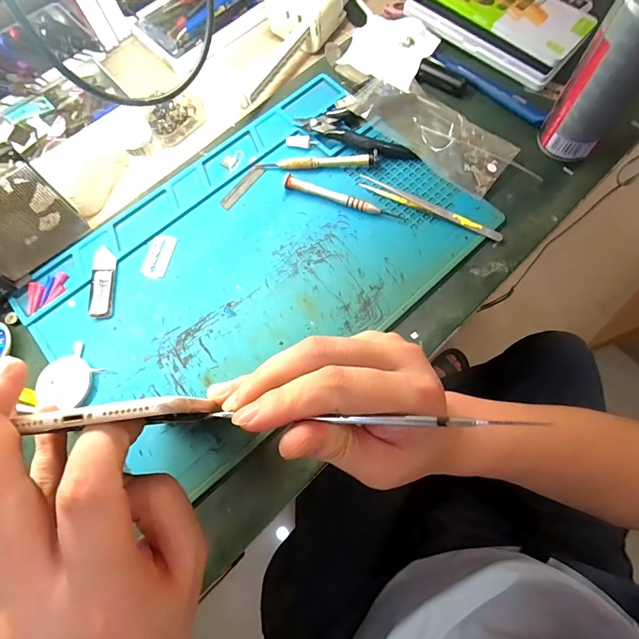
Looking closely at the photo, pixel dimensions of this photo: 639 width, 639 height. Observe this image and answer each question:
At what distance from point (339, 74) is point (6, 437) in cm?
43.2

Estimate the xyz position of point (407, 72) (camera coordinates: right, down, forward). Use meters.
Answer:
(0.091, -0.256, 0.391)

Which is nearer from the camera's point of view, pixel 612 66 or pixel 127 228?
pixel 612 66

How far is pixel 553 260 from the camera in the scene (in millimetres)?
1284

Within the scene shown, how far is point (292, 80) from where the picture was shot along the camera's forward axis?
40.9 cm

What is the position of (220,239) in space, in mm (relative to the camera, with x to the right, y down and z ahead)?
(-91, -73, 347)

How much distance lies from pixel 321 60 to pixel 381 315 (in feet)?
0.988

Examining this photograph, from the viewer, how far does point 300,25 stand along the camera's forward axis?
0.396 meters

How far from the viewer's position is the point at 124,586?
5.27 inches

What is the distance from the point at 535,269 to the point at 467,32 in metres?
1.179

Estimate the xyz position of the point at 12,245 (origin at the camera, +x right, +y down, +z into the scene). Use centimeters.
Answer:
(-26.4, -6.3, 32.4)

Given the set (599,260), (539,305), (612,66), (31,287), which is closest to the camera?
(612,66)

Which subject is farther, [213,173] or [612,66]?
[213,173]

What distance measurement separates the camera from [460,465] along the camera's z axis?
0.762ft

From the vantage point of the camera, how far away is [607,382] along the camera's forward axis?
1059 mm

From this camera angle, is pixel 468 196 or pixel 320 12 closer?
pixel 468 196

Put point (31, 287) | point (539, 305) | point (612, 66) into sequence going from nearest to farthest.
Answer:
point (612, 66) < point (31, 287) < point (539, 305)

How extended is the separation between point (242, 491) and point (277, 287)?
0.535 feet

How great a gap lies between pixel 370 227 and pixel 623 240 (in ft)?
3.341

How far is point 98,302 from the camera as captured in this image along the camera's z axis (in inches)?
12.84

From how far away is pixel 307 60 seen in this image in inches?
16.52

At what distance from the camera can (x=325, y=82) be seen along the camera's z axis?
15.70 inches

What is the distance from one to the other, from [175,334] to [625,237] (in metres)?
1.164
